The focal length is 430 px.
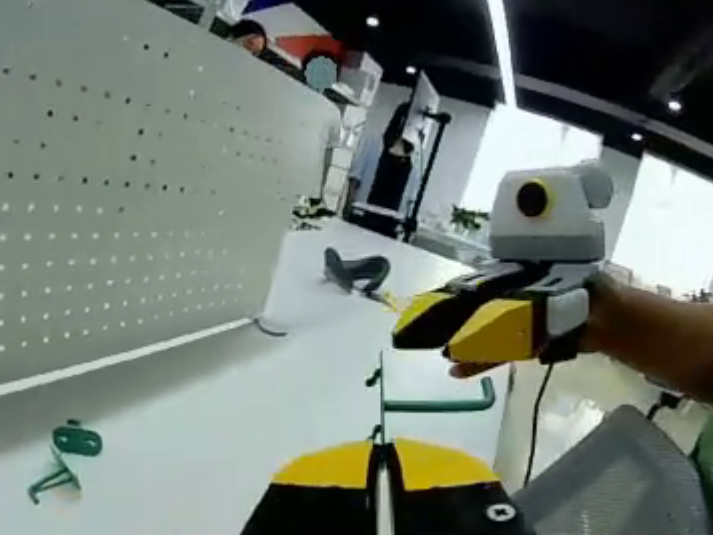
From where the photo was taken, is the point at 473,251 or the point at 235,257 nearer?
the point at 235,257

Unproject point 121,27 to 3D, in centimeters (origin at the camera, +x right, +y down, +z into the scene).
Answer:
(-20.4, -20.0, 27.7)

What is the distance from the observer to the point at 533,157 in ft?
17.54

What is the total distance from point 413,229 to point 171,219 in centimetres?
200.3

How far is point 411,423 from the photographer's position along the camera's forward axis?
516mm

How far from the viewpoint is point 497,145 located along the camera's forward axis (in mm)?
5553

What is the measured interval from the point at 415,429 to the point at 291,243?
914 mm

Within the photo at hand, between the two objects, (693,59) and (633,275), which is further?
(633,275)

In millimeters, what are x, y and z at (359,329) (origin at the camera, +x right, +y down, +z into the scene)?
(5, 117, 790)

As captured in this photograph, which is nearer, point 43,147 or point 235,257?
point 43,147

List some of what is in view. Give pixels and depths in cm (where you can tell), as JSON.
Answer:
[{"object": "green hook assembly", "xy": [437, 403]}, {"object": "white perforated mounting plate", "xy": [25, 193], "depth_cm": 26.2}, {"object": "white table", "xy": [165, 493], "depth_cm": 28.0}]

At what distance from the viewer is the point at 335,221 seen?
2.12 m

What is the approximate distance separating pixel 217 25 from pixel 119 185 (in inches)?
112.75

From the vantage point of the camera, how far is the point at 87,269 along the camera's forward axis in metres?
0.35

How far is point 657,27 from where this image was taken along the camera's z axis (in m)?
2.36

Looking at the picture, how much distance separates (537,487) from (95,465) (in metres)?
0.40

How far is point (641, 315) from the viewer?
27.1 cm

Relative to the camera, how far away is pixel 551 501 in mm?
317
